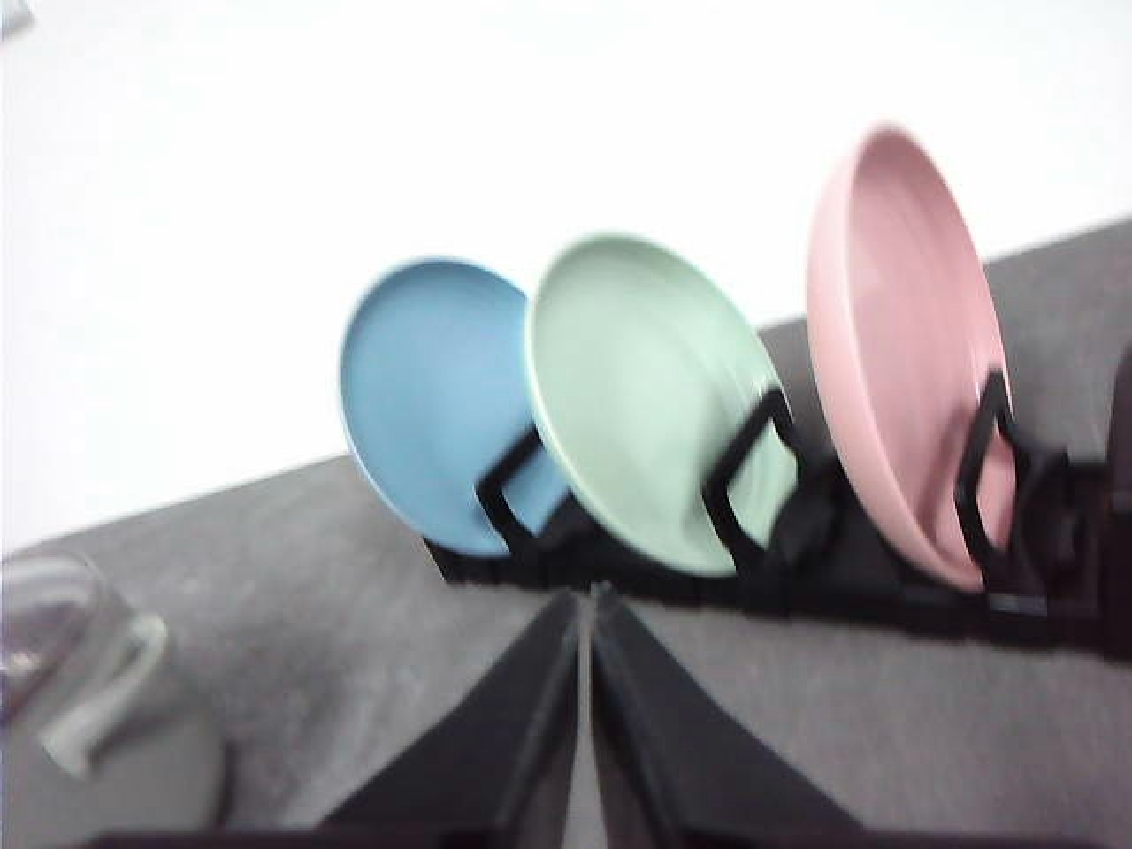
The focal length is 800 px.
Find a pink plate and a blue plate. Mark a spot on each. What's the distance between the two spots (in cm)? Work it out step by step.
Pink plate: at (906, 344), depth ≈ 40.0 cm
Blue plate: at (434, 384), depth ≈ 54.1 cm
Offset in the image plane ≈ 26.2 cm
Depth offset = 54.1 − 40.0 = 14.1 cm
Distance = √(offset in the image plane² + depth offset²) = √(26.2² + 14.1²) = 29.8 cm
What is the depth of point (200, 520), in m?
0.84
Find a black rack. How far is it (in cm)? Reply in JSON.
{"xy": [1058, 584], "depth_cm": 35.1}
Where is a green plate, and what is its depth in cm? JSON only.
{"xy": [650, 370], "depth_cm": 48.0}
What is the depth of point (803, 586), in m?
0.39
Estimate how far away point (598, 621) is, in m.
0.11
